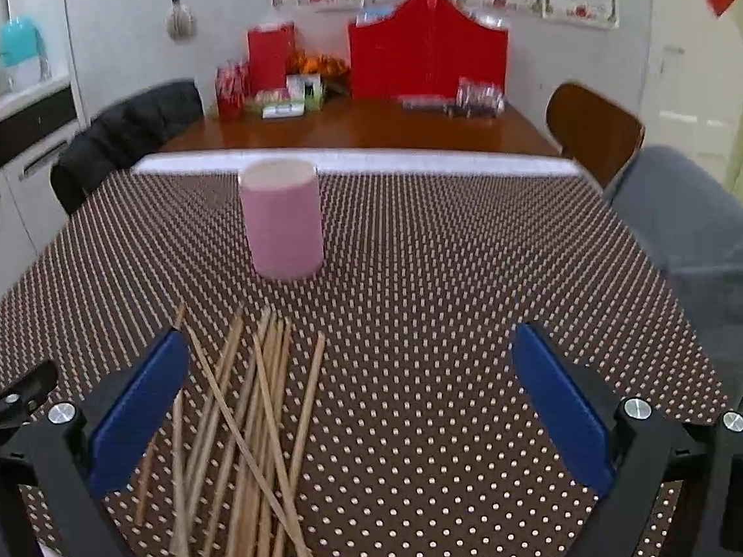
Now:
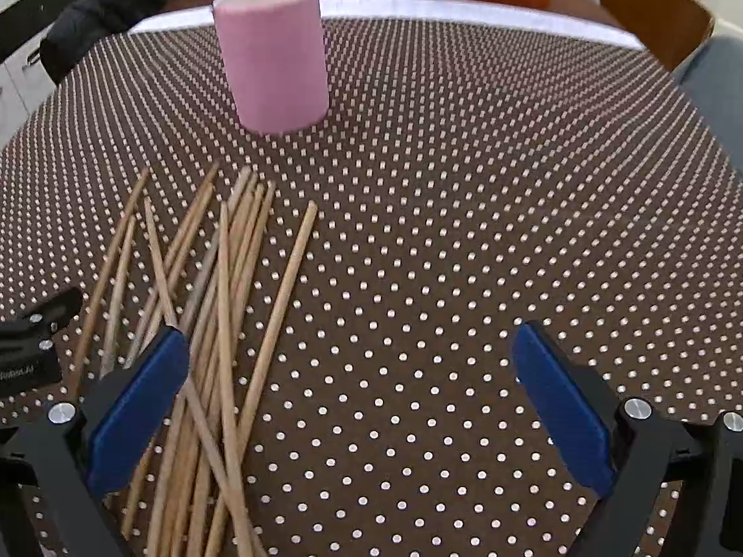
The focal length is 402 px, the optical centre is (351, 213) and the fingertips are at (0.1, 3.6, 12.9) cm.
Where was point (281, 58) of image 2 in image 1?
[290, 225]
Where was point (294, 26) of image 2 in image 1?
[300, 202]
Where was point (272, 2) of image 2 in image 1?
[283, 184]
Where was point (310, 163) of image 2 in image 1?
[315, 304]
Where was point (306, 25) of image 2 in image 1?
[309, 201]
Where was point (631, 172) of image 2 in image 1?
[571, 286]
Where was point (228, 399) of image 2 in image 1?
[279, 461]
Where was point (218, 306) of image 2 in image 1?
[264, 404]
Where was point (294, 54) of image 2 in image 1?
[299, 222]
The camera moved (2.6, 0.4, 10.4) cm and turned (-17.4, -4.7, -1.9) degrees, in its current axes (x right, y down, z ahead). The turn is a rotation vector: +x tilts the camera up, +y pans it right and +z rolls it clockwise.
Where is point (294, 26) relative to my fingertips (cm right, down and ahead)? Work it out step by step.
Same point in image 1: (300, 202)
Lens distortion: too large to triangulate
Estimated depth ≈ 25.7 cm
Right of the camera ≈ -4.0 cm
Down from the camera ≈ -13.1 cm
From the fingertips = (right, down, depth) - fingertips = (-4.0, -13.1, 25.7) - (0.1, 3.6, 12.9) = (-4.1, -16.7, 12.8) cm
Between the fingers? no
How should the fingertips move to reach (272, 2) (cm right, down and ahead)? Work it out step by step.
Same point in image 1: (283, 184)
Lens distortion: too large to triangulate
Estimated depth ≈ 24.4 cm
Right of the camera ≈ -5.4 cm
Down from the camera ≈ -14.4 cm
From the fingertips = (right, down, depth) - fingertips = (-5.4, -14.4, 24.4) - (0.1, 3.6, 12.9) = (-5.5, -18.0, 11.5) cm
Between the fingers? no
